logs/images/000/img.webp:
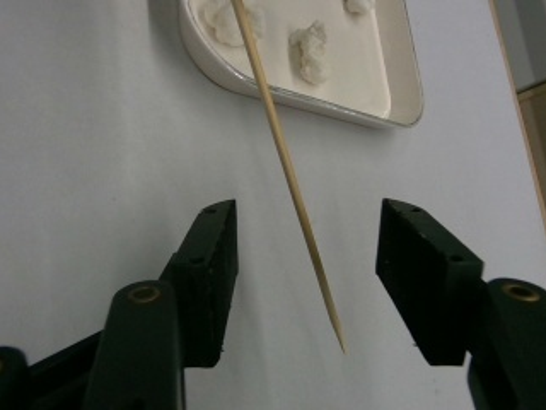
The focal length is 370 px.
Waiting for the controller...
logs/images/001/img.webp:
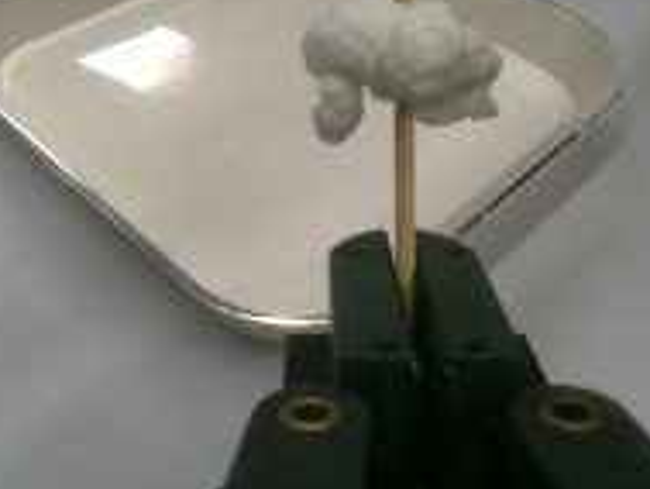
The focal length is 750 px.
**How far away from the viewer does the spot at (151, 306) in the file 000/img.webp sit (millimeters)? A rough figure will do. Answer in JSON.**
{"answer_mm": 62}

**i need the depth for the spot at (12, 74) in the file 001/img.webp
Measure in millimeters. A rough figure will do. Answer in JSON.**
{"answer_mm": 214}

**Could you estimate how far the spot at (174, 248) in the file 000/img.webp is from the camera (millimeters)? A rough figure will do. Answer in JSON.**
{"answer_mm": 123}

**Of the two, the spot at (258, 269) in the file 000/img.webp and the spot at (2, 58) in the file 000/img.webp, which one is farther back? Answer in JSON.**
{"answer": "spot at (258, 269) in the file 000/img.webp"}

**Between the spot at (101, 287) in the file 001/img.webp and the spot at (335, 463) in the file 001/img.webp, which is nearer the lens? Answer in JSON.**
{"answer": "spot at (335, 463) in the file 001/img.webp"}

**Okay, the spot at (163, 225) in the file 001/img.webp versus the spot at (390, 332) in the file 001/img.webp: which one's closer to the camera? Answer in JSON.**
{"answer": "spot at (390, 332) in the file 001/img.webp"}

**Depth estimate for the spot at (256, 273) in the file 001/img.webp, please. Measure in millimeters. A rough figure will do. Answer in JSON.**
{"answer_mm": 174}

